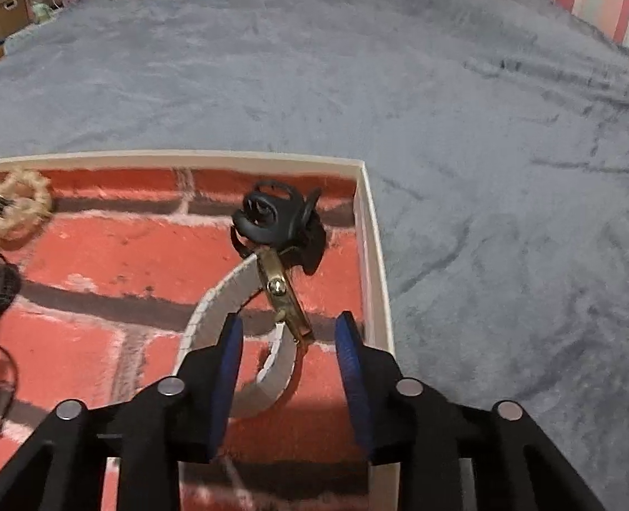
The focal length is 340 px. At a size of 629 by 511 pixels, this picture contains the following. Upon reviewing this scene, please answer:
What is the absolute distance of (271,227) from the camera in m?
0.175

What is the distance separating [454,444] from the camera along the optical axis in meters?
0.062

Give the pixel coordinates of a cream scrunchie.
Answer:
(13,207)

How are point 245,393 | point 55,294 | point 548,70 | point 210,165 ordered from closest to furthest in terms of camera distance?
1. point 245,393
2. point 55,294
3. point 210,165
4. point 548,70

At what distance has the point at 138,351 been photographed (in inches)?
6.14

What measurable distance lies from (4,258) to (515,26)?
755mm

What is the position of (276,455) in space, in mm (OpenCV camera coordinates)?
(-15, 89, 134)

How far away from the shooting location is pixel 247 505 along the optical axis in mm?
118

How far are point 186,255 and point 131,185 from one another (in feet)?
0.264

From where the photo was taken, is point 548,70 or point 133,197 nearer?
point 133,197

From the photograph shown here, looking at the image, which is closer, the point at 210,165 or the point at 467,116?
the point at 210,165

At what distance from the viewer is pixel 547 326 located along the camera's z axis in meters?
0.177

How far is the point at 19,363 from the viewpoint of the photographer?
13.5 cm

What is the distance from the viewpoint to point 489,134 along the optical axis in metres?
0.315

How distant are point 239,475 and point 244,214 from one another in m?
0.131

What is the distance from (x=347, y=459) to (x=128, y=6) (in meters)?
1.160

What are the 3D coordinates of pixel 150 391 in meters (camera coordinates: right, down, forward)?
(-0.040, 0.035, 0.074)

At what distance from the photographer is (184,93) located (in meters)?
0.329
